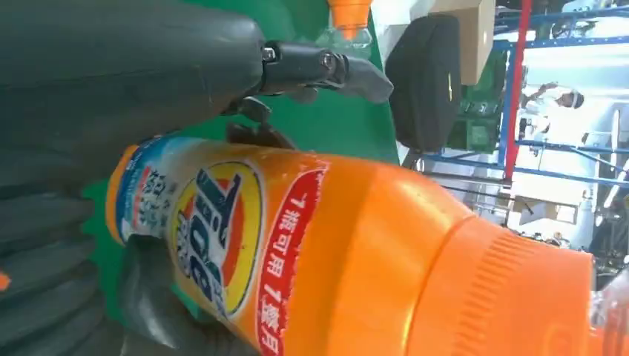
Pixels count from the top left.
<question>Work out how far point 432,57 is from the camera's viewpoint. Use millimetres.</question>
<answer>579 millimetres</answer>
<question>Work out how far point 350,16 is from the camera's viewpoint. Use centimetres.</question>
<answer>43.6 centimetres</answer>
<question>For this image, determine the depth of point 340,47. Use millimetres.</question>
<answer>475 millimetres</answer>
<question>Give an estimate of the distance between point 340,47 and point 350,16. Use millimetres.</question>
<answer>48 millimetres</answer>
